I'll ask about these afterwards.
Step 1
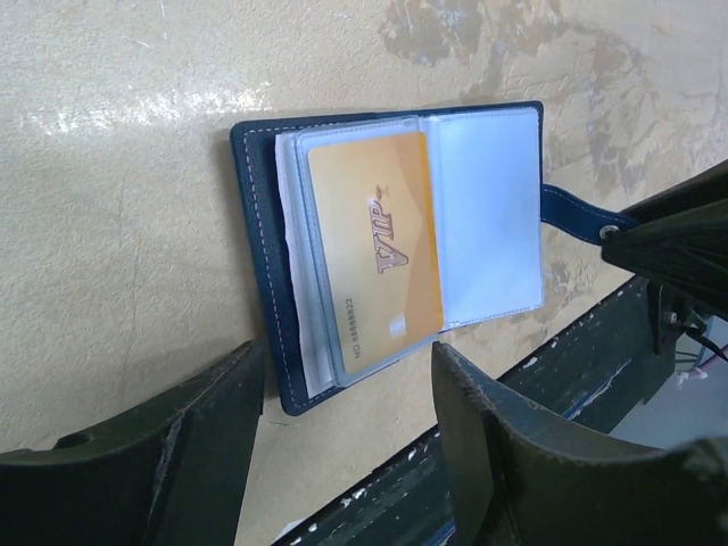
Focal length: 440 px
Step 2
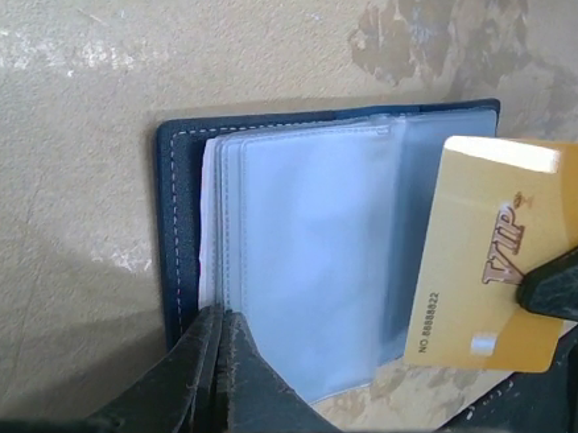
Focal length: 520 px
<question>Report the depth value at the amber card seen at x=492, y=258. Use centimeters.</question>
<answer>17.7 cm</answer>
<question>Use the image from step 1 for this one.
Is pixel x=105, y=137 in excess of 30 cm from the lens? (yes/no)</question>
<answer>No</answer>
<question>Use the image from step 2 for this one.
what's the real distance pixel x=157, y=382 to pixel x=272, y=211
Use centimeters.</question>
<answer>6.8 cm</answer>
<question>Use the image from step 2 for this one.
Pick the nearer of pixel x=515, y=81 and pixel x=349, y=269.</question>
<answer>Pixel x=349, y=269</answer>
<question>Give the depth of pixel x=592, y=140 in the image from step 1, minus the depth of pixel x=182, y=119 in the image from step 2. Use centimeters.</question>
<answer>14.4 cm</answer>
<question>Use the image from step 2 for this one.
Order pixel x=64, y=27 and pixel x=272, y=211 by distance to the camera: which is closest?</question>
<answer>Pixel x=64, y=27</answer>
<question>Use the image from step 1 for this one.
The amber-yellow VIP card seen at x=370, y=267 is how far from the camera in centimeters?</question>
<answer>17.2 cm</answer>
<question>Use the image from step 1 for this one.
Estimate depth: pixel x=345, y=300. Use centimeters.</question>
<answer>16.8 cm</answer>
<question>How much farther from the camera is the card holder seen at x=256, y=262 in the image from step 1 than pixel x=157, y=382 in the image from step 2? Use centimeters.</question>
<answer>5.8 cm</answer>
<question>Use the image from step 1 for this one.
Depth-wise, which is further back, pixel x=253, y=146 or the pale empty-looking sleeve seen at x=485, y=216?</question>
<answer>The pale empty-looking sleeve seen at x=485, y=216</answer>
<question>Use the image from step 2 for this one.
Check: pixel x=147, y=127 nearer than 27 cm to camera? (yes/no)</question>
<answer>Yes</answer>
